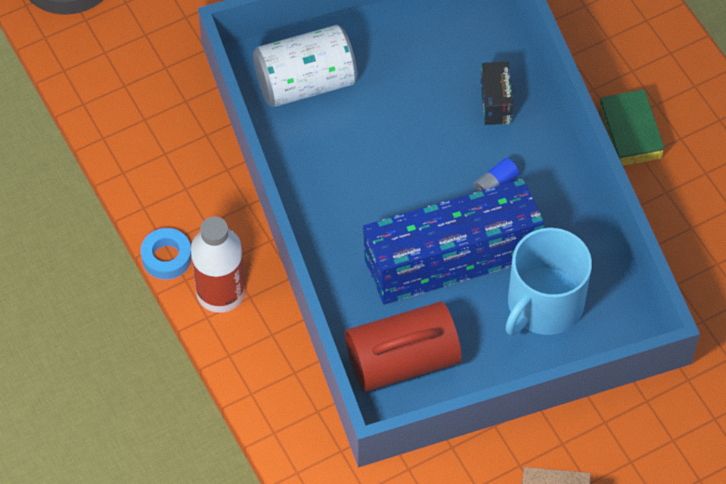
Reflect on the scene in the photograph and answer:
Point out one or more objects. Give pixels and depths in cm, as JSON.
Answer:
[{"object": "battery", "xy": [497, 175], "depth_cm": 277.3}, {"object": "bottle", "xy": [218, 266], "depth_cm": 262.4}]

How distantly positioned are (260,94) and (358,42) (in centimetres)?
14.1

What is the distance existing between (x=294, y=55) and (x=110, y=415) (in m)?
0.81

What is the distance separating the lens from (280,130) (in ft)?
9.29

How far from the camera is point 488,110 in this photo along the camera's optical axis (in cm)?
280.9

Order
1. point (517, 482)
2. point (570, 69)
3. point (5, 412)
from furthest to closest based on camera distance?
1. point (5, 412)
2. point (570, 69)
3. point (517, 482)

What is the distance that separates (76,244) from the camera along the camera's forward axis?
353.7cm

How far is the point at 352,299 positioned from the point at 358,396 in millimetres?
124

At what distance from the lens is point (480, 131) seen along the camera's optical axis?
9.296 ft

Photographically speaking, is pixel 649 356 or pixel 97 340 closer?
pixel 649 356

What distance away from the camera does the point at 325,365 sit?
263.9cm

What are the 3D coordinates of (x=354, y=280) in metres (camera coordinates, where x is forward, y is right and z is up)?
(2.732, -0.010, -0.045)

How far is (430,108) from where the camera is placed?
2.85 metres

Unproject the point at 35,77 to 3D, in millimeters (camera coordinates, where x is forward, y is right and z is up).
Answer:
(2874, -399, 200)

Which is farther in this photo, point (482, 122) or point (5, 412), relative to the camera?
point (5, 412)

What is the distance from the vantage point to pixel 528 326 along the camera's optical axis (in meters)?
2.69

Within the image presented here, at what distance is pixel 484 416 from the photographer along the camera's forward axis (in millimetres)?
2614

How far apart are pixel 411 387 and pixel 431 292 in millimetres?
125
